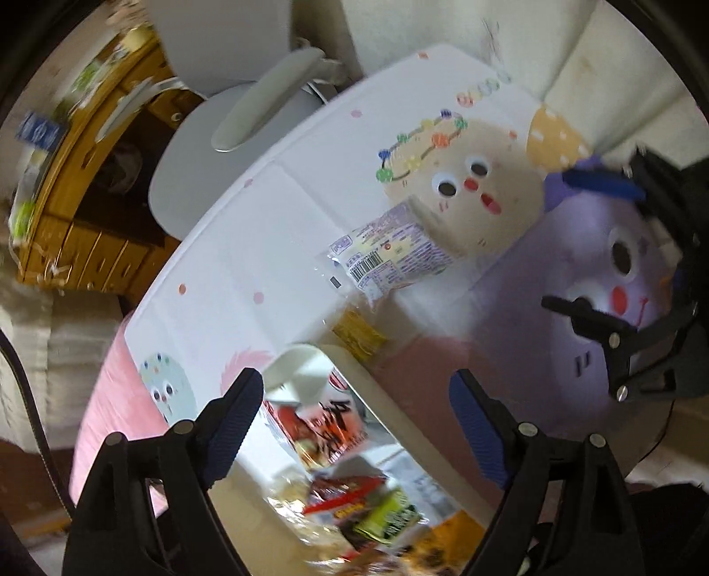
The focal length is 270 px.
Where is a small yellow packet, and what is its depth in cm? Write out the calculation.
Location: (359, 332)
Edges: (340, 317), (376, 353)
Apparent size = sqrt((376 - 340)^2 + (353 - 317)^2) = 51 px
Actual size: about 4.4 cm
Depth = focal length * actual size / apparent size = 270 * 4.4 / 51 = 23.3 cm
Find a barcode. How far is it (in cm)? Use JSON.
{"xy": [365, 266], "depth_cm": 21.4}
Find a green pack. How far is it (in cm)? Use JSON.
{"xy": [390, 519], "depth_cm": 19.6}
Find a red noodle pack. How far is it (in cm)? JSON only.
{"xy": [333, 426], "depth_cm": 18.9}
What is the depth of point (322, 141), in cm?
26.8
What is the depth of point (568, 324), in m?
0.211
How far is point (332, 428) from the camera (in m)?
0.189
